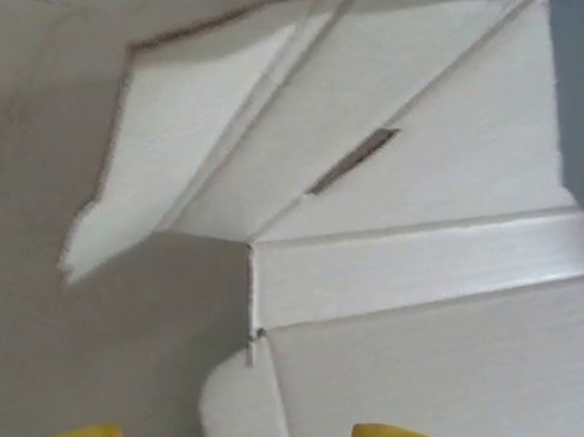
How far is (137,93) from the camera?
3.57 inches

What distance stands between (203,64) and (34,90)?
0.641 feet

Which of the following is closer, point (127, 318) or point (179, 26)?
point (127, 318)

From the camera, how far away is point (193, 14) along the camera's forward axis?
12.29 inches

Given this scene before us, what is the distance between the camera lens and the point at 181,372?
0.225 metres

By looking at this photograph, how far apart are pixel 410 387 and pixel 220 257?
8.6 cm

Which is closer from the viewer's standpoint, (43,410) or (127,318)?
(43,410)

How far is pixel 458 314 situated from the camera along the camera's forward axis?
27.7 centimetres

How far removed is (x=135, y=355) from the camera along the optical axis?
0.728 ft

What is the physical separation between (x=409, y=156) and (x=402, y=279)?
0.107 m

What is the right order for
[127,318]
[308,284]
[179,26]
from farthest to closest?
[179,26] → [308,284] → [127,318]

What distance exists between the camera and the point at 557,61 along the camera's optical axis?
10.6cm

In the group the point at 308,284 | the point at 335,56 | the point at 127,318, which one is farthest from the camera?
the point at 308,284

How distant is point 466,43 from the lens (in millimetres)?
112

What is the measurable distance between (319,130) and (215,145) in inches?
0.88

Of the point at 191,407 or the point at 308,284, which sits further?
the point at 308,284

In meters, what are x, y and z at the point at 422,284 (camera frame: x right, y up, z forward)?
(0.051, -0.026, 0.270)

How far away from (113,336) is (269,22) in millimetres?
158

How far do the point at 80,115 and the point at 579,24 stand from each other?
0.677ft

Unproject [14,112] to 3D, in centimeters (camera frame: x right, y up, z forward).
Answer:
(-11.0, 4.2, 25.2)

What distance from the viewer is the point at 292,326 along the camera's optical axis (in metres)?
0.248

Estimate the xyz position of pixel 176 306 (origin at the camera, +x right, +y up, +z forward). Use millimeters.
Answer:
(-42, -32, 236)

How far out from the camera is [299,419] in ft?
0.759
